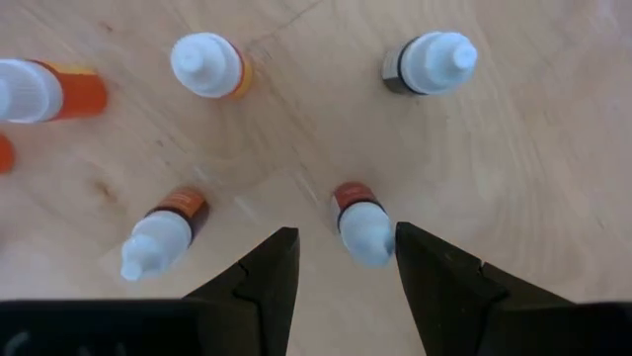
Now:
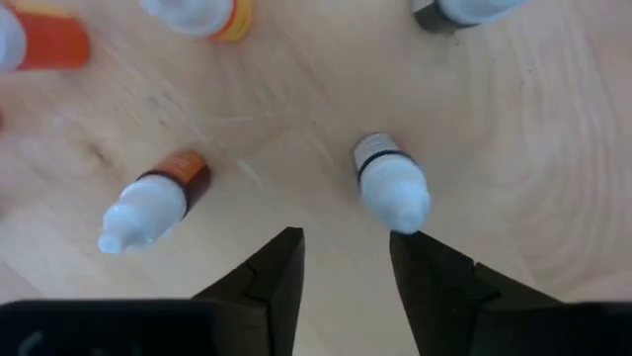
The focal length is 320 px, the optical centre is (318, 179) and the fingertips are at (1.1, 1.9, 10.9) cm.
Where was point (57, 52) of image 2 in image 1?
[83, 104]
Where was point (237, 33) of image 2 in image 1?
[241, 91]
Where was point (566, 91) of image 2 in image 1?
[503, 141]
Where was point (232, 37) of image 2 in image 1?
[236, 94]
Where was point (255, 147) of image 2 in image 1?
[249, 185]
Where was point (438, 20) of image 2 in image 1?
[402, 86]
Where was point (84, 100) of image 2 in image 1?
[97, 143]
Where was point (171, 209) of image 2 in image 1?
[180, 239]
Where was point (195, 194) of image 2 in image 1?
[196, 226]
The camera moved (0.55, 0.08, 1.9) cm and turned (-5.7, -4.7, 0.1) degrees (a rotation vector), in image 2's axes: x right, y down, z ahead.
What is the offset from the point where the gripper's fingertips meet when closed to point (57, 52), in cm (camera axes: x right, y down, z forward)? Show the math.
Same point in image 1: (83, 104)
Lens distortion: small
Corrected for the turn = (83, 104) rotated by (5.7, 4.7, -0.1) degrees = (115, 75)
Shift in x = 115 − 57 = 58 px
Pixels from centre = 115 − 318 = -203 px
Depth = (focal length × move right − pixels from centre × move ahead) / shift = (320 × 0.55 − (-203) × 1.9) / 58 = (176 − (-385.7)) / 58 = 561.7 / 58 = 9.7 cm
Right of the camera = (x − centre x) × depth / focal length = (57 − 318) × 9.7 / 320 = -7.9 cm
Down from the camera = (y − centre y) × depth / focal length = (52 − 179) × 9.7 / 320 = -3.8 cm
From the fingertips = (right, down, depth) − fingertips = (-7.9, -3.8, 9.7) − (1.1, 1.9, 10.9) = (-9.0, -5.7, -1.2) cm
If I closed now, would that point be between the fingertips? no
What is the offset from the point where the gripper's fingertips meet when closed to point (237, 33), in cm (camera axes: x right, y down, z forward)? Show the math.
Same point in image 1: (241, 91)
Lens distortion: small
Corrected for the turn = (241, 91) rotated by (5.7, 4.7, -0.1) degrees = (266, 58)
Shift in x = 266 − 237 = 29 px
Pixels from centre = 266 − 318 = -52 px
Depth = (focal length × move right − pixels from centre × move ahead) / shift = (320 × 0.55 − (-52) × 1.9) / 29 = (176 − (-98.8)) / 29 = 274.8 / 29 = 9.5 cm
Right of the camera = (x − centre x) × depth / focal length = (237 − 318) × 9.5 / 320 = -2.4 cm
Down from the camera = (y − centre y) × depth / focal length = (33 − 179) × 9.5 / 320 = -4.3 cm
From the fingertips = (right, down, depth) − fingertips = (-2.4, -4.3, 9.5) − (1.1, 1.9, 10.9) = (-3.5, -6.2, -1.4) cm
If I closed now, would that point be between the fingertips? no
